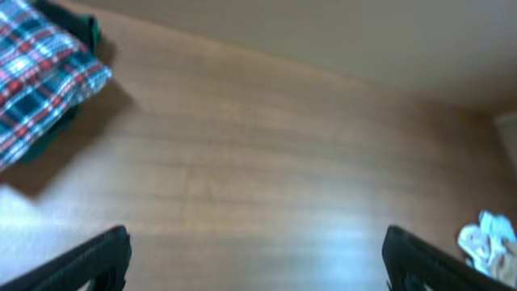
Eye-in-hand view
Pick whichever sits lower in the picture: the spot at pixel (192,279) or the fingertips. the spot at pixel (192,279)
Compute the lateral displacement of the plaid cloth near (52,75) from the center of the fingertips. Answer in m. left: 0.257
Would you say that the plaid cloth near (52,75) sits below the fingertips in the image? no
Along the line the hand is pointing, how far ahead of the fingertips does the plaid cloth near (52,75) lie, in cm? 25.7
